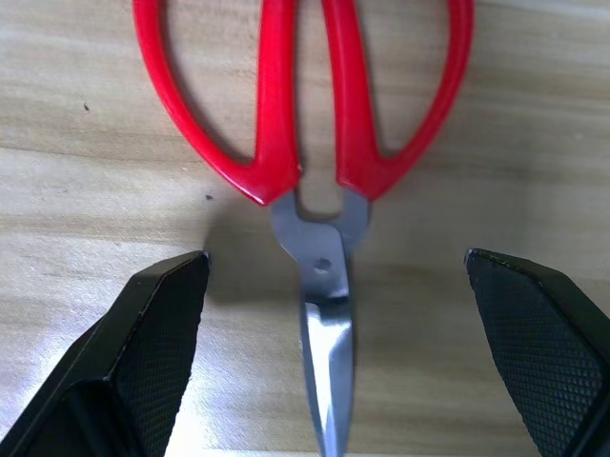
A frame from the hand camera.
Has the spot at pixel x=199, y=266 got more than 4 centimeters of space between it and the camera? Yes
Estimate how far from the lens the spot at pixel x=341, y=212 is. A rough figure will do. 11 centimeters, roughly.
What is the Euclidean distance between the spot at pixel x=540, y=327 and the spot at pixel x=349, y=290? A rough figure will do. approx 5 centimeters
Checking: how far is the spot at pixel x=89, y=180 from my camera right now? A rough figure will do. Looks like 11 centimeters.
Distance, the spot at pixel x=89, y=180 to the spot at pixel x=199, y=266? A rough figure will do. My estimate is 4 centimeters.
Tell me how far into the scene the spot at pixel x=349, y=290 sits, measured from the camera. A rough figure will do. The depth is 11 centimeters.
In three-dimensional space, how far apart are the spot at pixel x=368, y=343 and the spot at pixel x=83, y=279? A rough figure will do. ~8 centimeters
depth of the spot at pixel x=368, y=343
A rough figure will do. 11 centimeters, roughly.
